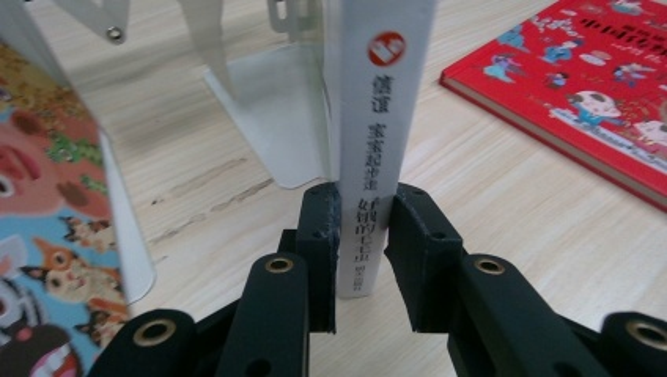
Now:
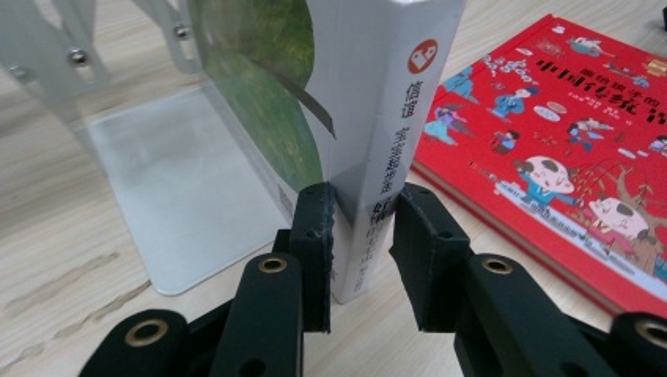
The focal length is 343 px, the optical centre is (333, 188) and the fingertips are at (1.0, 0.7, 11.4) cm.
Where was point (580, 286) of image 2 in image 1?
[628, 185]
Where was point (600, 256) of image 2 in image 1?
[645, 161]
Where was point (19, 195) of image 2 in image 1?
[160, 120]
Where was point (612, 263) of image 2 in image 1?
[657, 165]
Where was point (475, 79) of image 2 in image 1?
[525, 34]
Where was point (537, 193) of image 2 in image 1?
[587, 117]
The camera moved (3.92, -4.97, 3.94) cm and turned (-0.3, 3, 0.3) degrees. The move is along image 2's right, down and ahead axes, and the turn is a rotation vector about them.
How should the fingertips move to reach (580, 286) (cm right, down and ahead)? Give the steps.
Same point in image 1: (628, 185)
Lens distortion: small
Corrected for the turn = (628, 185) rotated by (0.3, -3, -0.3) degrees = (598, 182)
Disparity in y = 182 - 286 = -104 px
Pixels from centre = 182 - 188 = -6 px
Depth = (focal length × move down - pixels from centre × move ahead) / disparity = (343 × (-4.97) - (-6) × 3.94) / (-104) = (-1704.71 - (-23.64)) / (-104) = -1681.07 / (-104) = 16.2 cm
Right of the camera ≈ 11.8 cm
Down from the camera ≈ 4.7 cm
From the fingertips = (right, down, depth) - fingertips = (11.8, 4.7, 16.2) - (1.0, 0.7, 11.4) = (10.8, 4.0, 4.8) cm
Between the fingers? no
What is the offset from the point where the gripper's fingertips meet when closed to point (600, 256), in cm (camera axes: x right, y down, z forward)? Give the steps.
Same point in image 1: (645, 161)
Lens distortion: small
Corrected for the turn = (645, 161) rotated by (0.3, -3, -0.3) degrees = (614, 159)
Disparity in y = 159 - 256 = -97 px
Pixels from centre = 159 - 188 = -29 px
Depth = (focal length × move down - pixels from centre × move ahead) / disparity = (343 × (-4.97) - (-29) × 3.94) / (-97) = (-1704.71 - (-114.26)) / (-97) = -1590.45 / (-97) = 16.4 cm
Right of the camera = (x - centre x) × depth / focal length = (600 - 333) × 16.4 / 343 = 12.8 cm
Down from the camera = (y - centre y) × depth / focal length = (256 - 188) × 16.4 / 343 = 3.3 cm
From the fingertips = (right, down, depth) - fingertips = (12.8, 3.3, 16.4) - (1.0, 0.7, 11.4) = (11.8, 2.6, 5.0) cm
Between the fingers? no
